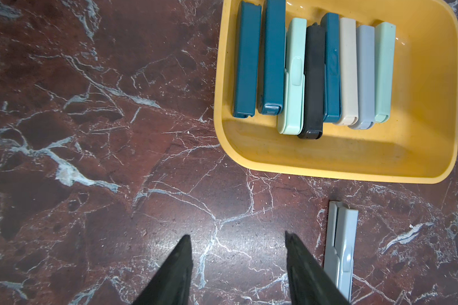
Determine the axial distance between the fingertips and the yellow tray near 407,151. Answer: 21.4 centimeters
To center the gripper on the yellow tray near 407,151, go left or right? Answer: Right
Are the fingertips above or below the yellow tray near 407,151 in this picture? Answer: Below
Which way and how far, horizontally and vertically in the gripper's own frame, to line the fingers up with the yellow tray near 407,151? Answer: Right by 28.6 centimeters / down by 8.2 centimeters
